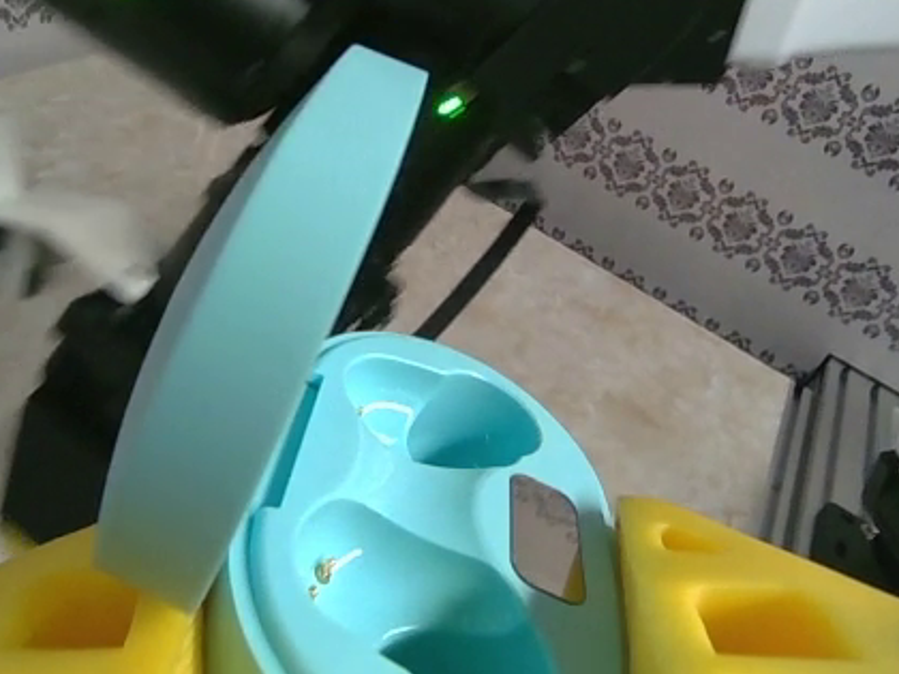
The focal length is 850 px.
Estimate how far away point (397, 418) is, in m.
0.097
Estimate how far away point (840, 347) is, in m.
0.787
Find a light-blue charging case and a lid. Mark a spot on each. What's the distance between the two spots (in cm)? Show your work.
Light-blue charging case: pixel (373, 615), depth ~ 7.7 cm
Lid: pixel (253, 309), depth ~ 6.1 cm
Offset in the image plane ~ 3.1 cm
Depth offset = 7.7 - 6.1 = 1.6 cm
Total distance = sqrt(offset in the image plane**2 + depth offset**2) = sqrt(3.1**2 + 1.6**2) = 3.5 cm
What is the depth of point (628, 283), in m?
0.870
